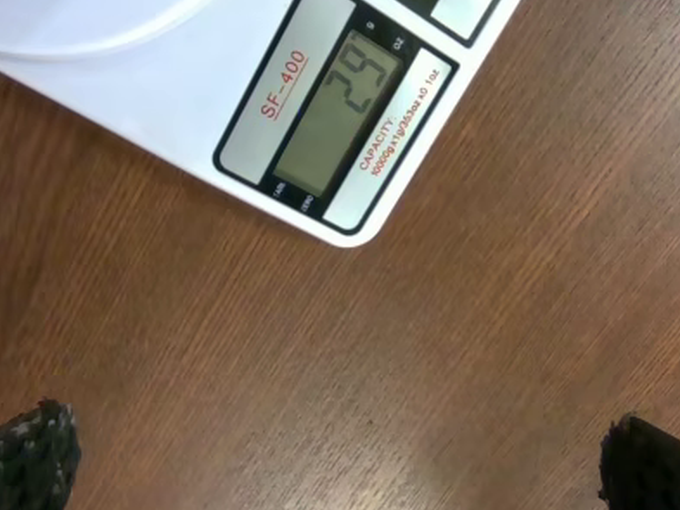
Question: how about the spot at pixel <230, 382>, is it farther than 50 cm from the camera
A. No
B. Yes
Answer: A

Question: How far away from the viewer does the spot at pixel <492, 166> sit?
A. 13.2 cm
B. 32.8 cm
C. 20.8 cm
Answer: C

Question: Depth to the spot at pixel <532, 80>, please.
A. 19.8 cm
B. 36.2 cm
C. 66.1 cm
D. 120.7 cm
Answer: A

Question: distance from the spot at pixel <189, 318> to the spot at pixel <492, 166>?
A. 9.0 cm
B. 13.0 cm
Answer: B

